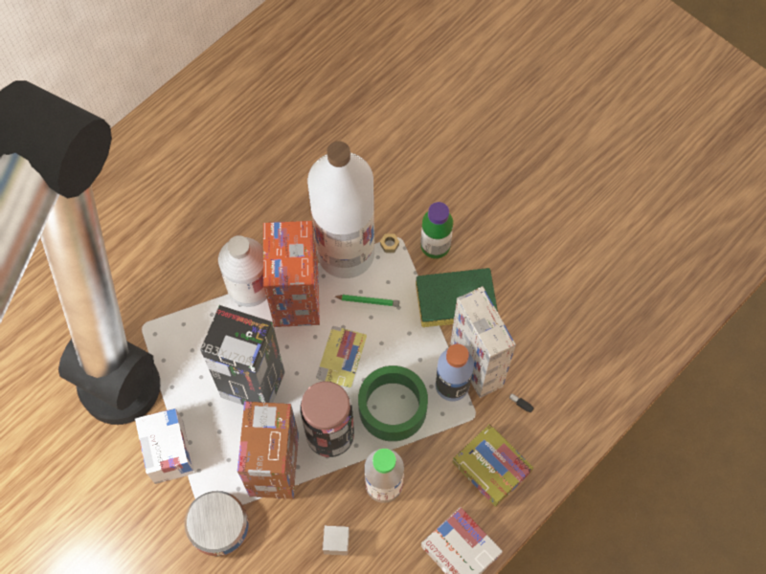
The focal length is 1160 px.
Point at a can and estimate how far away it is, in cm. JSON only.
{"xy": [216, 523], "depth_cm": 157.8}
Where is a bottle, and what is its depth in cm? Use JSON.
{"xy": [343, 211], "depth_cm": 154.9}
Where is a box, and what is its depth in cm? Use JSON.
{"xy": [243, 357], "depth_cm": 148.9}
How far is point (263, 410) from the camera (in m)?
1.521
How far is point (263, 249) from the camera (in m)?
1.603
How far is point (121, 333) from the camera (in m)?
1.508
